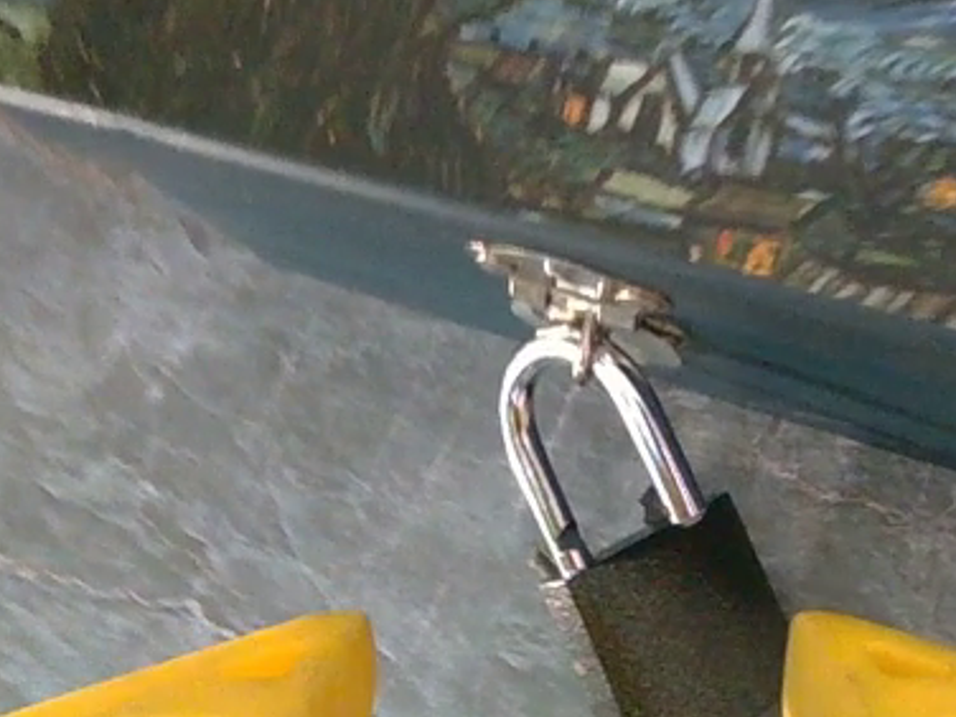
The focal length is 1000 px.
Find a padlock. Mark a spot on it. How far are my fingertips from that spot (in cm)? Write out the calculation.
Where the fingertips would meet: at (583, 660), depth ~ 9.3 cm
Padlock: at (680, 619), depth ~ 13.1 cm
Ahead = object depth - fingertip depth = 13.1 - 9.3 = 3.8 cm
Right of the fingertips ~ 1.3 cm
Down from the fingertips ~ 0.9 cm
Straight-line distance = sqrt(ahead**2 + right**2 + down**2) = sqrt(3.8**2 + 1.3**2 + 0.9**2) = 4.1 cm
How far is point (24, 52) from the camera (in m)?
0.114
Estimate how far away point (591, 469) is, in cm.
16.2
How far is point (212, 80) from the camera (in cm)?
10.8
